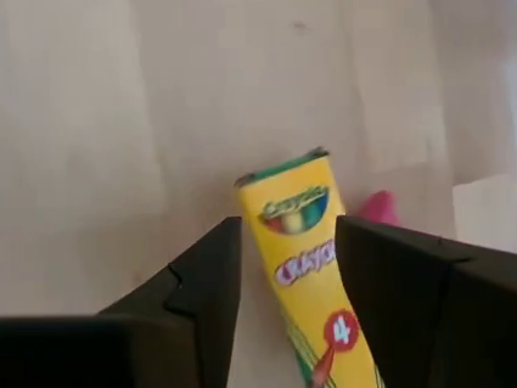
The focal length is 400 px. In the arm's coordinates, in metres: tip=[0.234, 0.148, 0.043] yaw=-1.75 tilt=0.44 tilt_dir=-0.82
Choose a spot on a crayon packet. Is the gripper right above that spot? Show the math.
Crayon packet: at (302, 253)
Going straight down, the gripper lands at: (263, 220)
Error right in the image ≈ 0.014 m
Error up in the image ≈ -0.013 m
Image right, in the arm's axes = (cos(yaw), sin(yaw)) = (cos(-1.75), sin(-1.75)) = (-0.178, -0.984)
Image up, in the arm's axes = (-sin(yaw), cos(yaw)) = (0.984, -0.178)
Move = error right * image right + error up * image up = 0.014 * (-0.178, -0.984) + (-0.013) * (0.984, -0.178) = (-0.015, -0.011) m
New position = tip + move = (0.234, 0.148) + (-0.015, -0.011) = (0.219, 0.137) m
Length of the move = sqrt((-0.015)^2 + (-0.011)^2) = 0.019 m
Lined up (within 0.02 m)? 0.019 < 0.02, so yes
